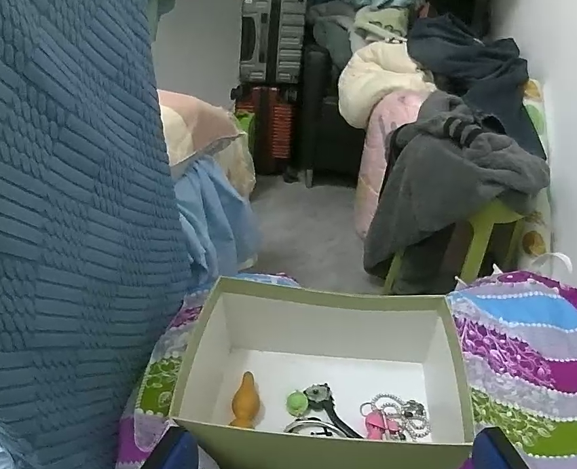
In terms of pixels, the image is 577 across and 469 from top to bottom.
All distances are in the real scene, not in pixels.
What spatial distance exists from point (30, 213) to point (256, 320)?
0.278 m

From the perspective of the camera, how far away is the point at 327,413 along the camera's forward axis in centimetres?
41.1

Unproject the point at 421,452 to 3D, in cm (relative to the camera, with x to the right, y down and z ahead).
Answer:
(10.0, 16.2, 27.2)

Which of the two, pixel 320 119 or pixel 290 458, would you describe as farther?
pixel 320 119

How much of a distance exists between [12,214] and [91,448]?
0.653 ft

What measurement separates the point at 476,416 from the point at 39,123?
488 millimetres

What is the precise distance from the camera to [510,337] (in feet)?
1.630

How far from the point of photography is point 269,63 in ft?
5.475

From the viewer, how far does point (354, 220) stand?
1655mm

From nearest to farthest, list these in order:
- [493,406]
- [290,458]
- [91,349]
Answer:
[290,458] → [91,349] → [493,406]

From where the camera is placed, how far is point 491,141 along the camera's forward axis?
35.05 inches

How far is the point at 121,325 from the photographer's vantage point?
14.89 inches

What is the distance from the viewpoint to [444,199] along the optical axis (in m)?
0.903

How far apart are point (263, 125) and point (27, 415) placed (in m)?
1.702

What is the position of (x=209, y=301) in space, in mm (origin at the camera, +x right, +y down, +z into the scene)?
(-79, 64, 408)

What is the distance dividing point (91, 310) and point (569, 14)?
1.334 metres

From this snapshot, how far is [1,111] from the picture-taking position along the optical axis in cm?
21.9

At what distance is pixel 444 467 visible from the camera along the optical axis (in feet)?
0.931

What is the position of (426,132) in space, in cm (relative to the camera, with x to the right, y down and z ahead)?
(33.6, -26.8, 99.2)

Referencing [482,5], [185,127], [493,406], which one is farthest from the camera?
[482,5]

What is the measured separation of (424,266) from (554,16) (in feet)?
3.014

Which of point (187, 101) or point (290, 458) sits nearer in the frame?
point (290, 458)
